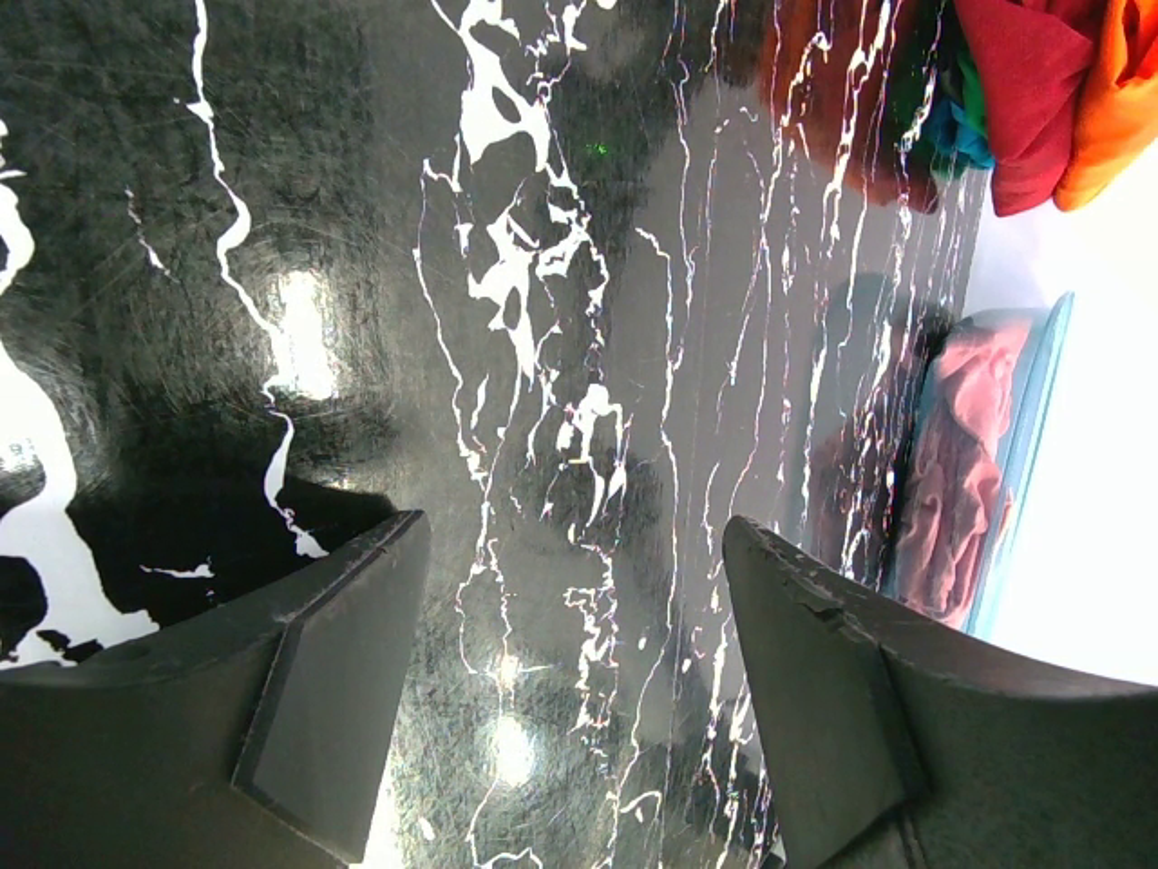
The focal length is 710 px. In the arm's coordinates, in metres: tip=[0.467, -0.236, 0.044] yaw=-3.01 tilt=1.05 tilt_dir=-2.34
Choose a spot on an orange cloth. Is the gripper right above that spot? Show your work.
Orange cloth: pixel (1115, 127)
Spot straight below the gripper: (470, 499)
Offset right in the image ≈ 0.411 m
Offset up in the image ≈ 0.119 m
Image right, in the arm's axes = (cos(yaw), sin(yaw)) = (cos(-3.01), sin(-3.01)) = (-0.991, -0.131)
Image up, in the arm's axes = (-sin(yaw), cos(yaw)) = (0.131, -0.991)
Move = offset right × image right + offset up × image up = 0.411 × (-0.991, -0.131) + 0.119 × (0.131, -0.991) = (-0.392, -0.172) m
Goal = tip + move = (0.467, -0.236) + (-0.392, -0.172) = (0.075, -0.408) m
Distance to move = √((-0.392)² + (-0.172)²) = 0.428 m
Lined up (within 0.02 m)? 0.428 ≥ 0.02, so no
